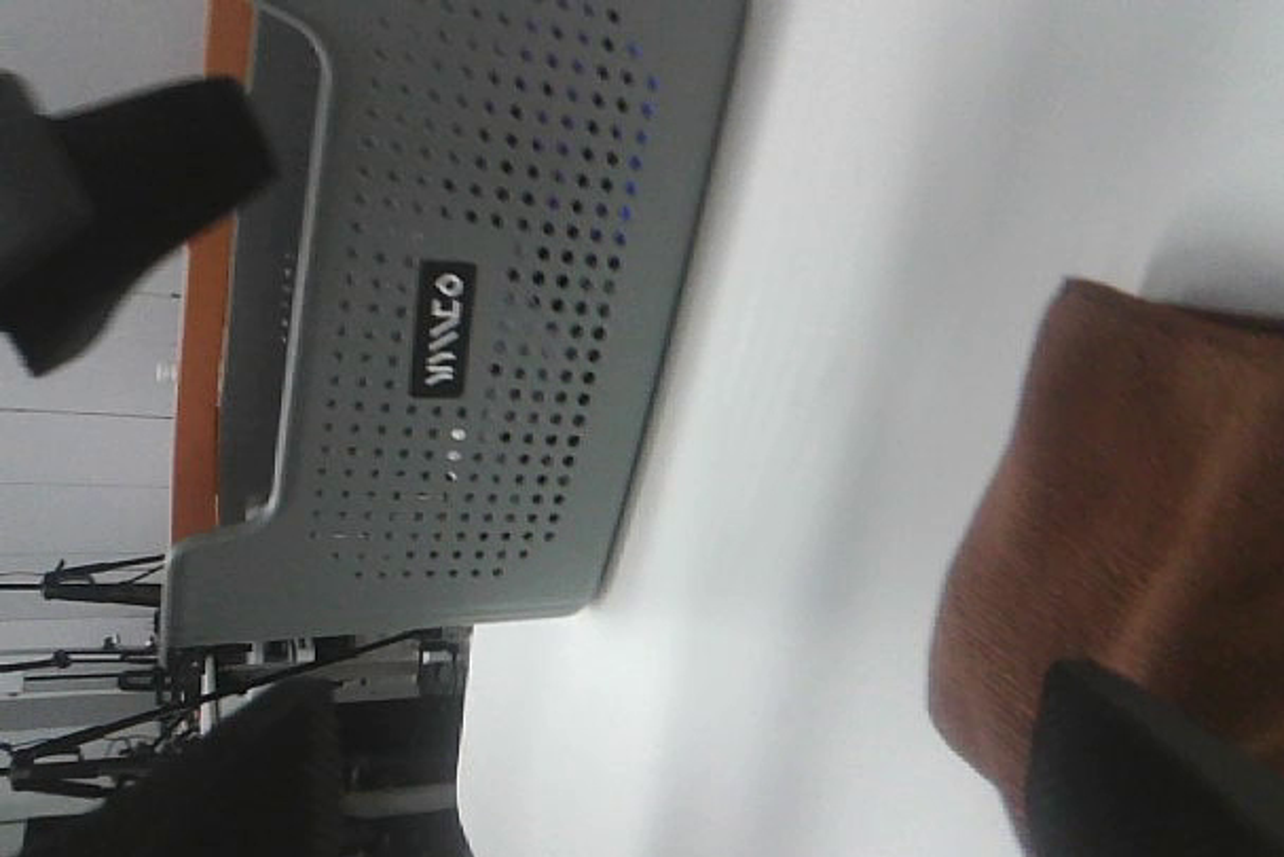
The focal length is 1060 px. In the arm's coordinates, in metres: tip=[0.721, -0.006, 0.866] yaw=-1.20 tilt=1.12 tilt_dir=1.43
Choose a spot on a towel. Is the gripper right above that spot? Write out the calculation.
Towel: at (1162, 511)
Spot straight below the gripper: (1222, 697)
Gap right in the picture ~ -0.008 m
Gap up in the picture ~ 0.030 m
Picture right, in the arm's axes = (cos(yaw), sin(yaw)) = (cos(-1.20), sin(-1.20)) = (0.362, -0.932)
Picture up, in the arm's axes = (-sin(yaw), cos(yaw)) = (0.932, 0.362)
Move = gap right * picture right + gap up * picture up = -0.008 * (0.362, -0.932) + 0.030 * (0.932, 0.362) = (0.025, 0.018) m
Goal = tip + move = (0.721, -0.006) + (0.025, 0.018) = (0.746, 0.012) m
Length of the move = sqrt(0.025**2 + 0.018**2) = 0.031 m
Lined up (within 0.02 m)? 0.031 >= 0.02, so no
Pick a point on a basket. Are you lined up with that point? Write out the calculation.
Basket: at (466, 316)
Spot straight below the gripper: (1222, 697)
Gap right in the picture ~ -0.254 m
Gap up in the picture ~ 0.111 m
Picture right, in the arm's axes = (cos(yaw), sin(yaw)) = (cos(-1.20), sin(-1.20)) = (0.362, -0.932)
Picture up, in the arm's axes = (-sin(yaw), cos(yaw)) = (0.932, 0.362)
Move = gap right * picture right + gap up * picture up = -0.254 * (0.362, -0.932) + 0.111 * (0.932, 0.362) = (0.012, 0.277) m
Goal = tip + move = (0.721, -0.006) + (0.012, 0.277) = (0.733, 0.271) m
Length of the move = sqrt(0.012**2 + 0.277**2) = 0.277 m
Lined up (within 0.02 m)? 0.277 >= 0.02, so no
